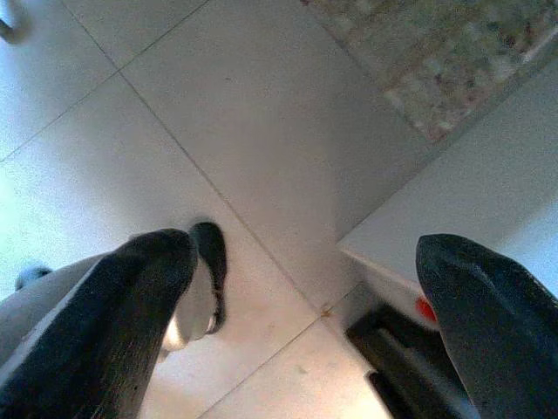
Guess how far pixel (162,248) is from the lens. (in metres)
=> around 0.08 metres
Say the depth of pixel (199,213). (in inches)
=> around 25 inches
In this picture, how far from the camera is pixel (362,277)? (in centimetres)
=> around 66 centimetres
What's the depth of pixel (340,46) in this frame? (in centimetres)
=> around 66 centimetres
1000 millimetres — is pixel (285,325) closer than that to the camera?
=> yes
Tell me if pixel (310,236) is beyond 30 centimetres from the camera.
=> yes
